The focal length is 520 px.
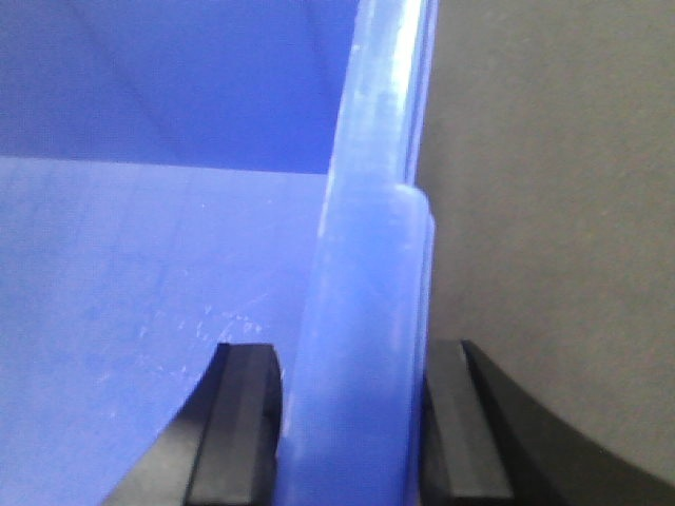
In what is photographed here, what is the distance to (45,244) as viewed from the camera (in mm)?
308

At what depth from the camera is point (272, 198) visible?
30.5 centimetres

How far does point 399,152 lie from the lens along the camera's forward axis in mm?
115

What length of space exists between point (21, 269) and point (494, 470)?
305 millimetres

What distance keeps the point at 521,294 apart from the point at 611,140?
199 mm

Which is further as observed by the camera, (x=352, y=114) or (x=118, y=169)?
(x=118, y=169)

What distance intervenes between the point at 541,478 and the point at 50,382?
0.277 m

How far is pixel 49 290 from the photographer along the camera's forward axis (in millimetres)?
296

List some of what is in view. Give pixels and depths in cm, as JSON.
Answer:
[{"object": "belt", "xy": [364, 285], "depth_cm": 10.4}]

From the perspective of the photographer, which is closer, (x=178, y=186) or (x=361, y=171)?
(x=361, y=171)

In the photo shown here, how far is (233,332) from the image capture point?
27.5 centimetres

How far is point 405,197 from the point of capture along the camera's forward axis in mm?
111

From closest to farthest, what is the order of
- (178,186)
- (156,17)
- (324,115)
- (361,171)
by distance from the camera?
(361,171), (156,17), (324,115), (178,186)

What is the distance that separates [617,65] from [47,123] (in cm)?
55.8

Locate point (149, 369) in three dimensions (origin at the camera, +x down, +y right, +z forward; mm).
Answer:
(70, -98, 272)

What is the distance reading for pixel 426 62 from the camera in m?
0.131

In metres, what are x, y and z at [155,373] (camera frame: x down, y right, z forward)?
(0.072, -0.095, 0.271)

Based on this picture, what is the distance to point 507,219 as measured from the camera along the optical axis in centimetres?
49.4
